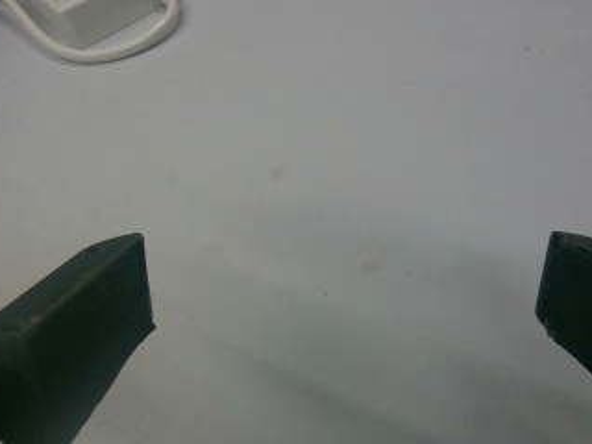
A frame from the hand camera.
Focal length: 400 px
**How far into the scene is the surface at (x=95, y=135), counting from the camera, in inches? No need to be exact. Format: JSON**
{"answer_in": 8}

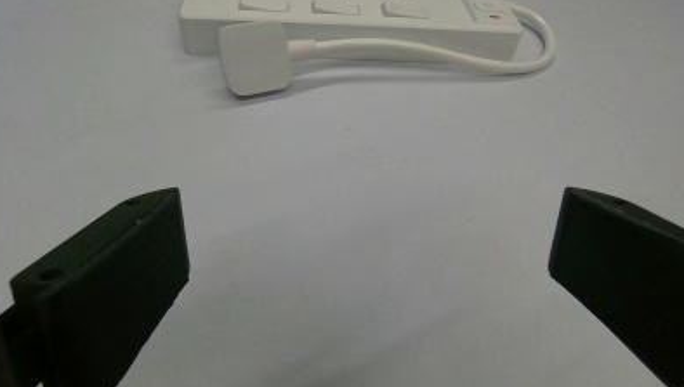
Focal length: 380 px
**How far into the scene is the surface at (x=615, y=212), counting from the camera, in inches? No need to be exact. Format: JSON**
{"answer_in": 3}

